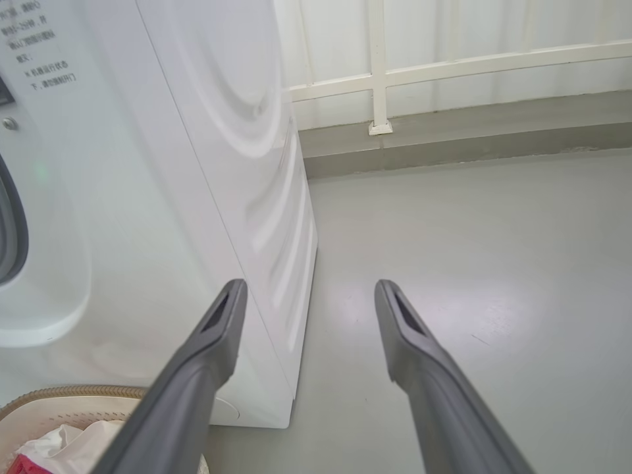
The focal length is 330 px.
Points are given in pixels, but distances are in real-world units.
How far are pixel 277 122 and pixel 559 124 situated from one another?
2.784ft

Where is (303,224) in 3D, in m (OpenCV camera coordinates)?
(-0.024, -0.024, 0.604)

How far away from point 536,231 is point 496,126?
419mm

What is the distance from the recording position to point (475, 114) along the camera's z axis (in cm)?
105.0

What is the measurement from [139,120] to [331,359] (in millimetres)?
450

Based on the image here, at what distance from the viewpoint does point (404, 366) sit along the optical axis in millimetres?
81

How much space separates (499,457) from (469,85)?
122.2 cm

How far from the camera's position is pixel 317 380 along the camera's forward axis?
0.497m

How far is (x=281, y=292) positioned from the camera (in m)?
0.429

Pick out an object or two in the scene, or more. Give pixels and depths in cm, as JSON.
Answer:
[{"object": "washing machine", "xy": [175, 196], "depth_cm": 20.7}, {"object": "grey floor", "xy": [523, 263], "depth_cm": 62.1}]

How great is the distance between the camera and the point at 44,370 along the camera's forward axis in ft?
1.237

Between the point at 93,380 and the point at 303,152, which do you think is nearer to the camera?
the point at 93,380

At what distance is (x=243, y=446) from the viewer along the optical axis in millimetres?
433

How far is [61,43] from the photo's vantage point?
0.147 metres

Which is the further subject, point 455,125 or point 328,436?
point 455,125

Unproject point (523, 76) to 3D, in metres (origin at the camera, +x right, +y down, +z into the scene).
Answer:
(0.644, -0.502, 1.025)

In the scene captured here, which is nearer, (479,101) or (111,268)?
(111,268)

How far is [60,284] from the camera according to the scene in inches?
11.54
